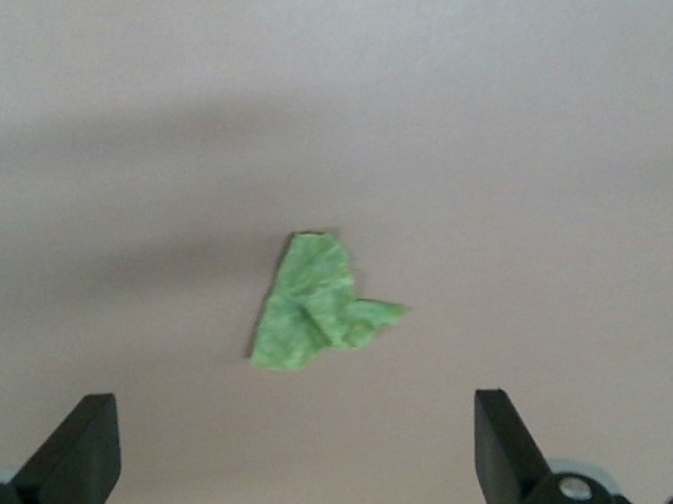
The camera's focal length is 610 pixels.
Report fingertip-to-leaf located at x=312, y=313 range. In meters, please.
It measures 0.302 m.
